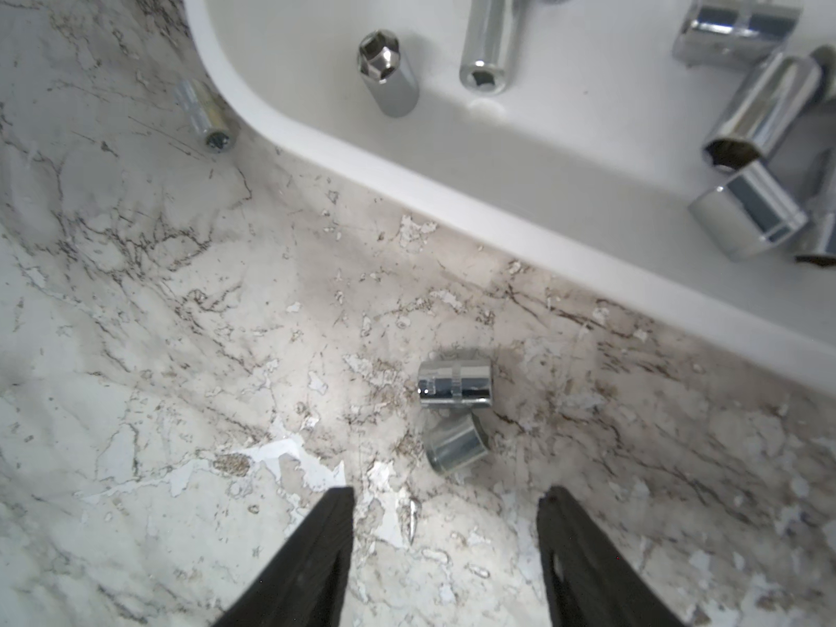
The gripper lines up with the long chromed steel socket at pixel (383,66) by moving to the left.
To be in the horizontal centre of the wrist-camera image, the chrome socket at pixel (749,214) would need to be nudged to the left.
the on-screen vertical direction for getting the chrome socket at pixel (749,214) to the long chromed steel socket at pixel (383,66) is up
